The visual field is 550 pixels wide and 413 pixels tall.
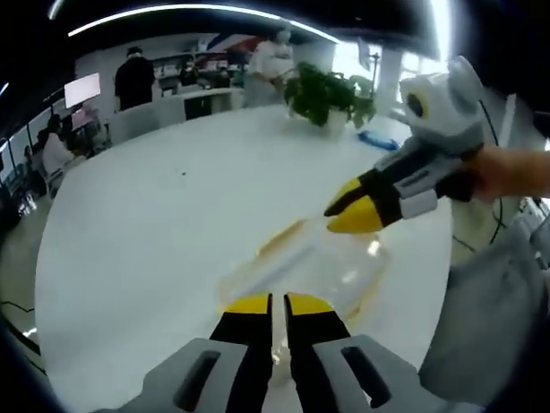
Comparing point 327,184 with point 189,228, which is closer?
point 189,228

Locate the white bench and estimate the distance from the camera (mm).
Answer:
(147,230), 304 mm

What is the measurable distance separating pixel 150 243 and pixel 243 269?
180 mm

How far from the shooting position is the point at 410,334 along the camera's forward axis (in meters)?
0.162

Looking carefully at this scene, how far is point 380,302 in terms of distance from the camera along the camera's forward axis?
0.691 feet

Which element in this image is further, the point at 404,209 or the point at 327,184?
the point at 327,184

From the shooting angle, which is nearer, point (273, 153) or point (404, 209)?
point (404, 209)

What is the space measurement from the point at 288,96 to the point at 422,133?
0.638 meters

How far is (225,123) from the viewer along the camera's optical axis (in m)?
0.838

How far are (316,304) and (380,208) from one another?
9.6cm

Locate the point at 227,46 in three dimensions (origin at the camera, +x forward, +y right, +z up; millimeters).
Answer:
(3193, -1149, 3773)

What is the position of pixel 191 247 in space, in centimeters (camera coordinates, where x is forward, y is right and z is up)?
(28.6, -13.7, -6.7)

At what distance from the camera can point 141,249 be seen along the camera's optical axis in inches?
10.64

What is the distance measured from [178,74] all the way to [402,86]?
4983 millimetres

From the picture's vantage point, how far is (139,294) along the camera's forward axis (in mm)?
207

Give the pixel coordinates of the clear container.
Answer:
(299, 271)

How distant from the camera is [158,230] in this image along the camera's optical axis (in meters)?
0.307

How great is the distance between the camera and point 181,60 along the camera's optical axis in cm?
306.1

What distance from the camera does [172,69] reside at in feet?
10.130
